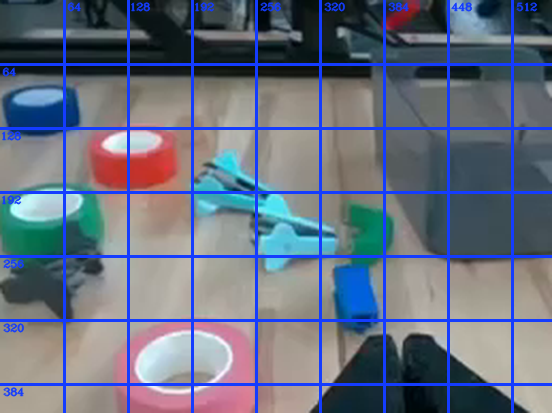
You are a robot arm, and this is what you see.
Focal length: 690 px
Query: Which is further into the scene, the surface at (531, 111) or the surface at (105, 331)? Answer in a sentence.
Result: Of the pair the surface at (531, 111) and the surface at (105, 331), the one farther out is the surface at (531, 111).
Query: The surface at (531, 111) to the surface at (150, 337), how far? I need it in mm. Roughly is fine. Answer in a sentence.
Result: In the real scene, the surface at (531, 111) and the surface at (150, 337) are separated by 365 mm, point to point.
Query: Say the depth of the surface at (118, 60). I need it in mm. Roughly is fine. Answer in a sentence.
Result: The camera is separated from the surface at (118, 60) by 751 mm.
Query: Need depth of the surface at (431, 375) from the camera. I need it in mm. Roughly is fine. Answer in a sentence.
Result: The surface at (431, 375) appears at a camera distance of 87 mm.
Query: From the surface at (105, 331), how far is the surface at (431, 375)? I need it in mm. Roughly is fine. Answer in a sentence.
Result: Taking depth into account, the surface at (105, 331) and the surface at (431, 375) are 307 mm apart.
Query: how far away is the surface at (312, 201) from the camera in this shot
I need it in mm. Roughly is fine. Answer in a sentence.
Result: The depth of the surface at (312, 201) is 494 mm.
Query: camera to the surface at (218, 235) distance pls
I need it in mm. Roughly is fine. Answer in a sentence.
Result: The camera sees the surface at (218, 235) at a depth of 454 mm.
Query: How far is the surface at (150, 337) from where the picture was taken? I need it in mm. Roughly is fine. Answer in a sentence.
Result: In this image, the depth of the surface at (150, 337) is roughly 326 mm.
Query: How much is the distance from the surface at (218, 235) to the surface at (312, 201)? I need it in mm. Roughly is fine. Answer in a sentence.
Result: The distance separating the surface at (218, 235) and the surface at (312, 201) is roughly 77 mm.
